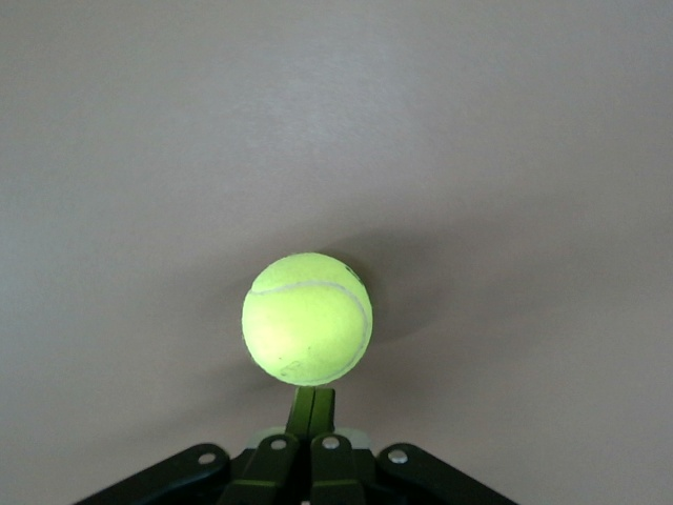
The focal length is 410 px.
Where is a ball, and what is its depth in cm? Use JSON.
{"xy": [307, 317], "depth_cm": 18.3}
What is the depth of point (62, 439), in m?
0.246
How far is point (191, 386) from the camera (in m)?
0.242
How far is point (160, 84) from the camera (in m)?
0.212
